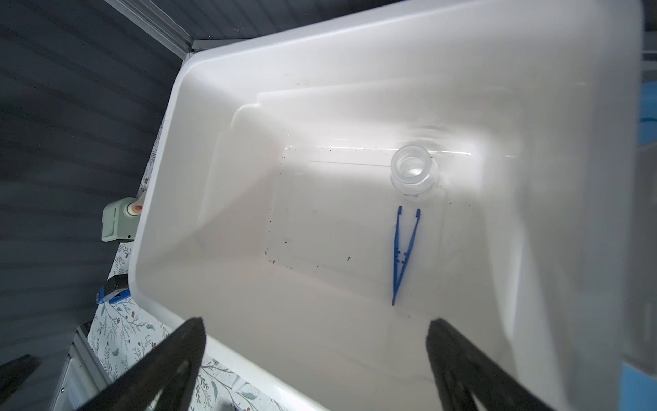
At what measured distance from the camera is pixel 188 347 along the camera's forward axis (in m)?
0.082

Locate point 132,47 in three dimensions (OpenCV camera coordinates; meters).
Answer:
(-0.424, -0.331, 0.531)

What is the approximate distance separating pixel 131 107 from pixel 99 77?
0.075 m

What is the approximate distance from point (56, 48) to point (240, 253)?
52.7cm

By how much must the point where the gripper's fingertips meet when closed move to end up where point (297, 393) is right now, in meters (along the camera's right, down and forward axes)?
(-0.009, 0.052, 0.036)

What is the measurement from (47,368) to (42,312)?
148 millimetres

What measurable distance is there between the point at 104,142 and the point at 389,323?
685mm

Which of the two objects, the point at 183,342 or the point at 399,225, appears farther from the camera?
the point at 399,225

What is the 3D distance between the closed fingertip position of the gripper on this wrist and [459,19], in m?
0.172

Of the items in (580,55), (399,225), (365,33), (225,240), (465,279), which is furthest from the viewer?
(225,240)

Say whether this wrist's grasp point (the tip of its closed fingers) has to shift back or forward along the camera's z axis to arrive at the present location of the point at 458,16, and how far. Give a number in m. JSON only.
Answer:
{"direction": "forward", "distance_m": 0.035}

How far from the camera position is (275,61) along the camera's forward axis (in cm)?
20.5

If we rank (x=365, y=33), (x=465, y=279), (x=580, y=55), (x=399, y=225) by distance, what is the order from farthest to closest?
(x=399, y=225)
(x=465, y=279)
(x=365, y=33)
(x=580, y=55)

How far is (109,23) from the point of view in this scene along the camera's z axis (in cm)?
48.8

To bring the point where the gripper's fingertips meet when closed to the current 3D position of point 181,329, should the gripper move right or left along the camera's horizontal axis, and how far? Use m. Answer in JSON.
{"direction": "left", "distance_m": 0.047}

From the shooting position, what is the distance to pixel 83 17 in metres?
0.455

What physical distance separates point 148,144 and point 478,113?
0.716m

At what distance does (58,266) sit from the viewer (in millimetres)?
523

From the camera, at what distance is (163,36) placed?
56.7cm

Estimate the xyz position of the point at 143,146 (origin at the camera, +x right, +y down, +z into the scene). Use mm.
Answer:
(-450, -131, 601)

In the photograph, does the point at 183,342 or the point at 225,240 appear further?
the point at 225,240

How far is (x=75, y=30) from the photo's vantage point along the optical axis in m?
0.452

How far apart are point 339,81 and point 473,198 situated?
0.611ft

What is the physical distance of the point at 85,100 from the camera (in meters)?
0.489

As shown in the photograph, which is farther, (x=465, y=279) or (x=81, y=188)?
(x=81, y=188)

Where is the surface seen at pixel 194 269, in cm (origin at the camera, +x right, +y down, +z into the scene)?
(-13.9, 7.4, 26.4)

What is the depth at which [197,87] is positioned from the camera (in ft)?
0.816
